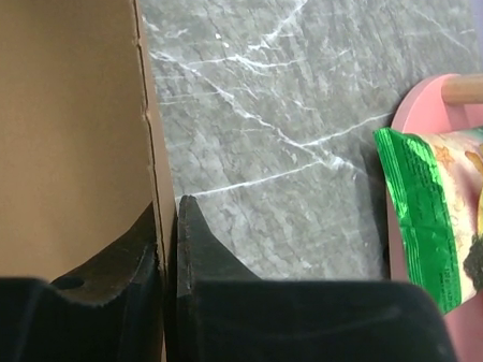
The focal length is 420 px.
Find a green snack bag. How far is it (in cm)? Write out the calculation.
Position in the image: (454, 183)
Opposite edges: (449, 133), (456, 306)
Apparent span = √((456 − 449)² + (306 − 133)²) = 173 px
Actual span ≈ 15.5 cm
Distance = focal length × actual span / apparent span = 420 × 15.5 / 173 = 37.6 cm
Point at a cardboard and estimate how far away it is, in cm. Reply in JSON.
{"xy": [1, 149], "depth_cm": 21.6}
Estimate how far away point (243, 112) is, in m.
0.358
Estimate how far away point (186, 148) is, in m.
0.335
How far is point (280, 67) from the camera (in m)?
0.372
